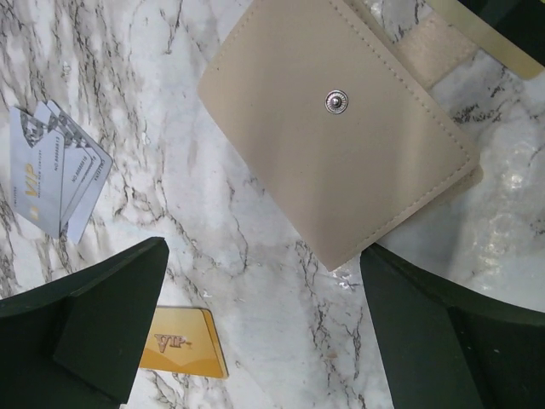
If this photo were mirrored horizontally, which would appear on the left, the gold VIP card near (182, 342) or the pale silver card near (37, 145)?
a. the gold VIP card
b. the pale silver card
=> a
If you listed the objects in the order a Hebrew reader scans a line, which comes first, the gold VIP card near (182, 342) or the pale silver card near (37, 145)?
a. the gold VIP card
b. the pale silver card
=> a
